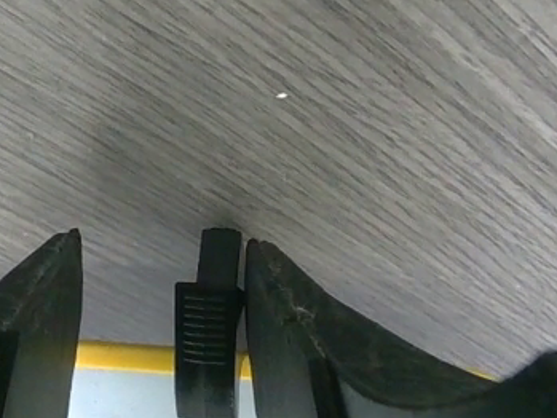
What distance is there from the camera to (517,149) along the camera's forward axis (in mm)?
141

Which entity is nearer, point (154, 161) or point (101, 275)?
point (154, 161)

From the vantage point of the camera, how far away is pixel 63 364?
117mm

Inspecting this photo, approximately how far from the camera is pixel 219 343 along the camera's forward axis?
0.475ft

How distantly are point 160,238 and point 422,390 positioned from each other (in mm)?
103

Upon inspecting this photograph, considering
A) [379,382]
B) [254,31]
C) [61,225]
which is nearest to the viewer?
[379,382]

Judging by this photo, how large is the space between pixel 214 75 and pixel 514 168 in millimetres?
63

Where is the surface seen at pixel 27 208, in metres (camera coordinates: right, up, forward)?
(-0.060, 0.000, 0.158)

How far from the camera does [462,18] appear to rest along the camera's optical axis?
0.119 meters

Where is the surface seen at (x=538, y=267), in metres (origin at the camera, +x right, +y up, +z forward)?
(0.058, -0.013, 0.169)

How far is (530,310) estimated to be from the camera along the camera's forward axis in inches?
7.13

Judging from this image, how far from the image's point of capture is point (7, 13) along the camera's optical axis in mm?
118

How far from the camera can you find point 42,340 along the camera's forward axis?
0.316 feet

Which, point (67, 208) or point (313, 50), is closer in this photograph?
point (313, 50)

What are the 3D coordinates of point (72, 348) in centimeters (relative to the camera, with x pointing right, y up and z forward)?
(-3.9, -2.6, 12.8)

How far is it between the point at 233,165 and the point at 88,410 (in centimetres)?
6.7

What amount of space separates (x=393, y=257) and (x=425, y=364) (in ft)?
0.281

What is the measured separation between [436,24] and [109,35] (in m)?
0.057

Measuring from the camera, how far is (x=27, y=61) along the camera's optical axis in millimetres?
126

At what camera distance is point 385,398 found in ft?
0.212

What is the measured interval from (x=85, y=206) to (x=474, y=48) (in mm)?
90

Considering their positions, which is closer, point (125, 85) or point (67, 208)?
point (125, 85)

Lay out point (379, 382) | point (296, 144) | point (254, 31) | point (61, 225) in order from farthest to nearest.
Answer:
1. point (61, 225)
2. point (296, 144)
3. point (254, 31)
4. point (379, 382)
